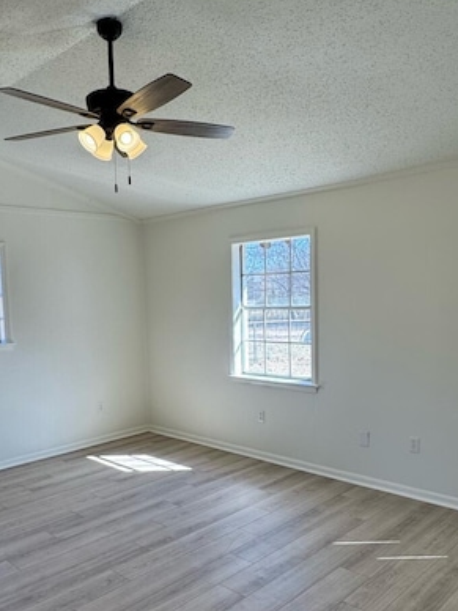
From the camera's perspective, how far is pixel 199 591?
2.64 metres

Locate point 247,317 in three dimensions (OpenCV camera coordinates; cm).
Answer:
(16, 15, 523)

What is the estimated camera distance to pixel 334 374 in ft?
14.6

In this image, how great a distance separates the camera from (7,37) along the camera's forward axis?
2455 millimetres

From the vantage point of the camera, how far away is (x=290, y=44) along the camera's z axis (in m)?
2.70

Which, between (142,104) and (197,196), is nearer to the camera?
(142,104)

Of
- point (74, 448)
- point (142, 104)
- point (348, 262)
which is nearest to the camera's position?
point (142, 104)

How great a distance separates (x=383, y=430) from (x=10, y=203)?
388 cm

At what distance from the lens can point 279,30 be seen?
2.59 metres

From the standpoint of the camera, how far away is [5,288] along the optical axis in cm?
485

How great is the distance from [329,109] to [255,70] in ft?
1.85

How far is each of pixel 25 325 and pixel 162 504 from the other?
2.30 metres

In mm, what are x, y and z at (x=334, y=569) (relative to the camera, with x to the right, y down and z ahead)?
(586, 1505, 2873)

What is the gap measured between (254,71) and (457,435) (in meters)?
2.76

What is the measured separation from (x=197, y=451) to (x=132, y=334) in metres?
1.57

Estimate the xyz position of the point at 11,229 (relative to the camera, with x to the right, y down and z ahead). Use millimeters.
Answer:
(-2077, -691, 4928)

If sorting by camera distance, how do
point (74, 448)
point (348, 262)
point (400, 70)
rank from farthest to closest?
point (74, 448) > point (348, 262) > point (400, 70)

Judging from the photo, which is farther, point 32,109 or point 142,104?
point 32,109

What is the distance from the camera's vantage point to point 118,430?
5.84 meters

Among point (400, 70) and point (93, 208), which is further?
point (93, 208)

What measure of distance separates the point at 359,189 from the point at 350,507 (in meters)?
2.43

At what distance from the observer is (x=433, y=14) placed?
2.40 metres

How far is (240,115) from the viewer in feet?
11.3
